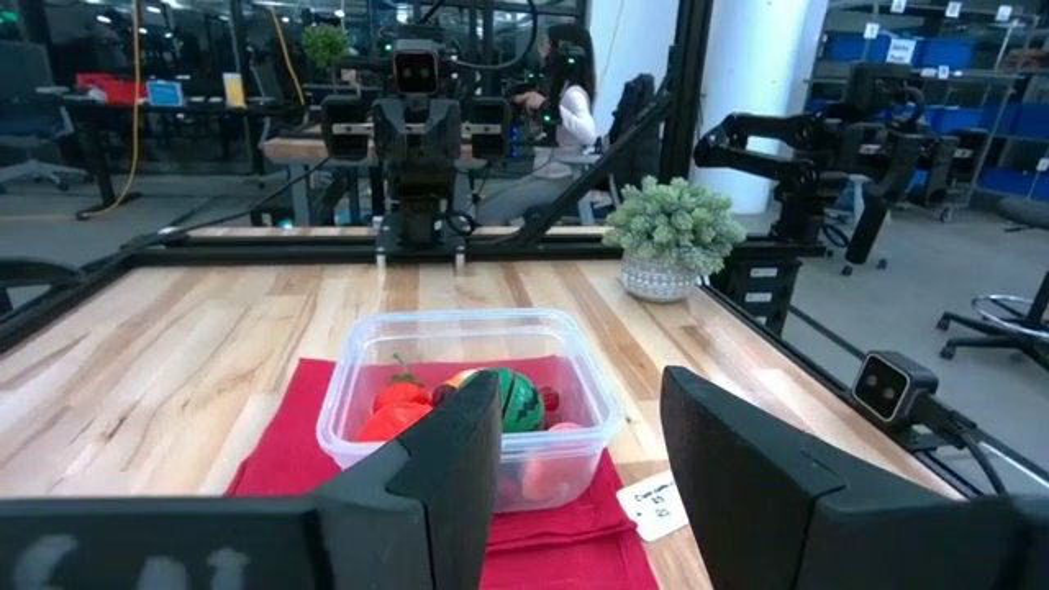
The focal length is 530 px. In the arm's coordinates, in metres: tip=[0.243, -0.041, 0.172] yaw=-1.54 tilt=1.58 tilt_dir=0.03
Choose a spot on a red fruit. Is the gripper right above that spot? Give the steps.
Red fruit: pixel (402, 410)
Where the gripper would land: below the image
Offset right in the image: about -0.079 m
Offset up in the image: about 0.183 m
Image right, in the arm's axes = (cos(yaw), sin(yaw)) = (cos(-1.54), sin(-1.54)) = (0.031, -1.000)
Image up, in the arm's axes = (-sin(yaw), cos(yaw)) = (1.000, 0.031)
Move = offset right * image right + offset up * image up = -0.079 * (0.031, -1.000) + 0.183 * (1.000, 0.031) = (0.181, 0.085) m
Target = tip + move = (0.243, -0.041) + (0.181, 0.085) = (0.424, 0.044) m
Distance to move = sqrt(0.181^2 + 0.085^2) = 0.200 m
Lined up (within 0.02 m)? 0.200 >= 0.02, so no
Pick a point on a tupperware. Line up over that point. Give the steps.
Tupperware: pixel (530, 341)
Where the gripper would land: below the image
Offset right in the image: about -0.003 m
Offset up in the image: about 0.299 m
Image right, in the arm's axes = (cos(yaw), sin(yaw)) = (cos(-1.54), sin(-1.54)) = (0.031, -1.000)
Image up, in the arm's axes = (-sin(yaw), cos(yaw)) = (1.000, 0.031)
Move = offset right * image right + offset up * image up = -0.003 * (0.031, -1.000) + 0.299 * (1.000, 0.031) = (0.299, 0.012) m
Target = tip + move = (0.243, -0.041) + (0.299, 0.012) = (0.542, -0.029) m
Distance to move = sqrt(0.299^2 + 0.012^2) = 0.299 m
Lined up to begin with (within 0.02 m)? 0.299 >= 0.02, so no
